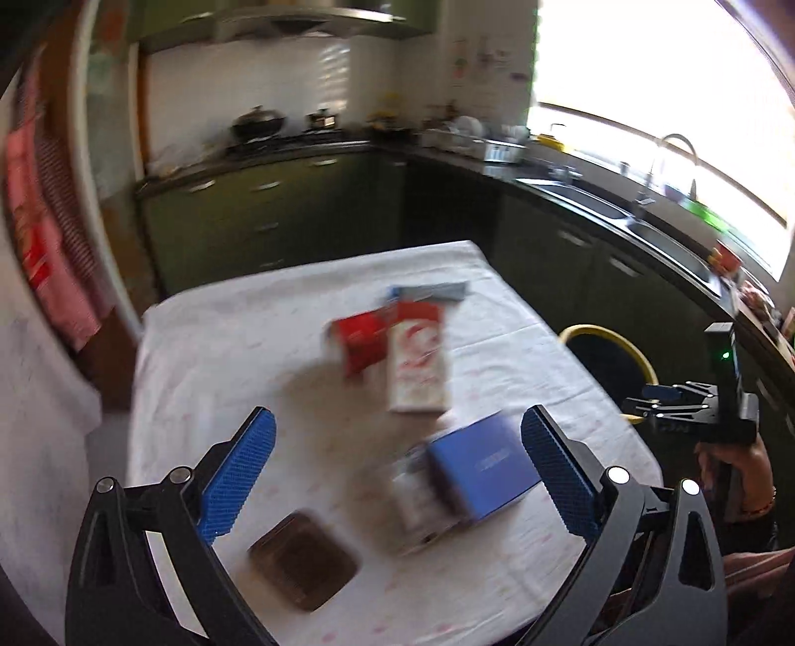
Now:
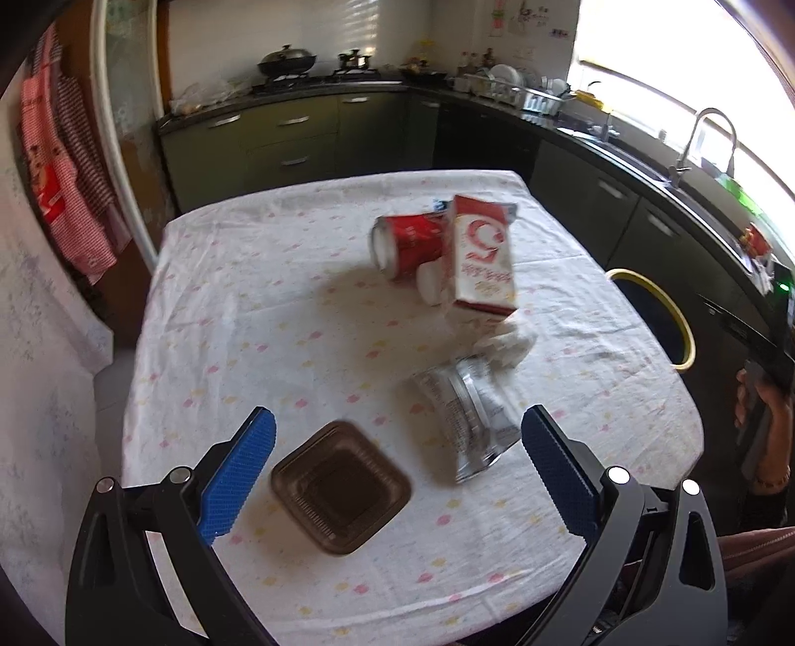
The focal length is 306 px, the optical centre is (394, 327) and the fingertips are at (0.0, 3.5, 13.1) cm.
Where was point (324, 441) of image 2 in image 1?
[289, 526]
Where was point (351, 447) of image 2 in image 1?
[310, 530]
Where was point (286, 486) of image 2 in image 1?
[263, 558]
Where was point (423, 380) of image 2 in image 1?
[373, 470]
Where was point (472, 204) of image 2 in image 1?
[411, 308]
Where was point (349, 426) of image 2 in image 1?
[309, 514]
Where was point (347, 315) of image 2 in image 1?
[306, 414]
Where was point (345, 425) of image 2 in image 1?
[305, 513]
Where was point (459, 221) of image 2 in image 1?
[396, 330]
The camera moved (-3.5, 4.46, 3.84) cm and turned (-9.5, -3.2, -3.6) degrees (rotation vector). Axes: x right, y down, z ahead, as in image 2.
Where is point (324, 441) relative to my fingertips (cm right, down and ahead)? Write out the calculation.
Match in image 1: (289, 526)
Lens distortion: too large to triangulate
Depth ≈ 18.0 cm
Right of the camera ≈ -4.4 cm
Down from the camera ≈ 7.2 cm
From the fingertips = (right, down, depth) − fingertips = (-4.4, 7.2, 18.0) − (0.0, 3.5, 13.1) = (-4.4, 3.7, 4.9) cm
Between the fingers? no
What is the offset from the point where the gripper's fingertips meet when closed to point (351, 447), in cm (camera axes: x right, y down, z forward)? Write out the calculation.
Match in image 1: (310, 530)
Lens distortion: too large to triangulate
Depth ≈ 19.3 cm
Right of the camera ≈ -2.9 cm
Down from the camera ≈ 8.0 cm
From the fingertips = (right, down, depth) − fingertips = (-2.9, 8.0, 19.3) − (0.0, 3.5, 13.1) = (-2.9, 4.5, 6.2) cm
Between the fingers? no
